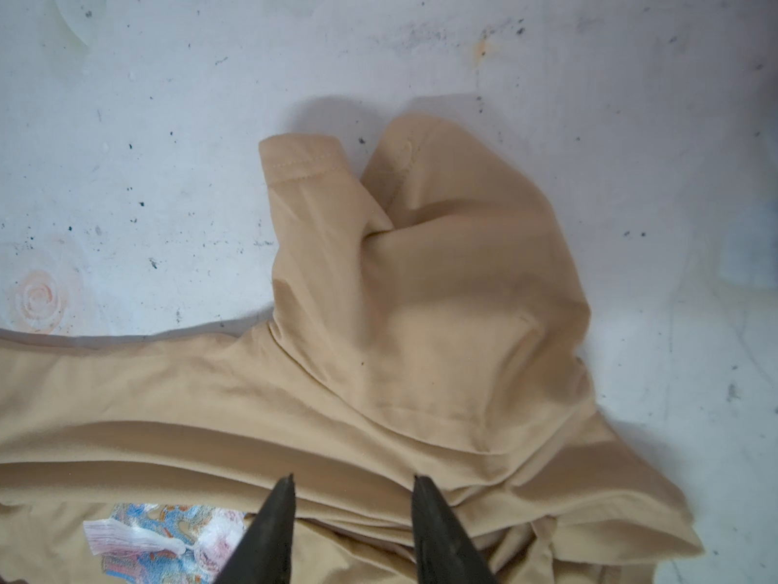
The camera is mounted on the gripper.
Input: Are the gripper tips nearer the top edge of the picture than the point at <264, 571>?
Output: yes
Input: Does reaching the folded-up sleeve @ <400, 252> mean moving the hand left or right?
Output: right
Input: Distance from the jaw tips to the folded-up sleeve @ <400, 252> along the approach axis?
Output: approximately 79 mm
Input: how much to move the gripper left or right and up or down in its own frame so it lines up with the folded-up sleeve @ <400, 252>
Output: 23 mm right, 42 mm up
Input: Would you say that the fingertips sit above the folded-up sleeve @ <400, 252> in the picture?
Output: no
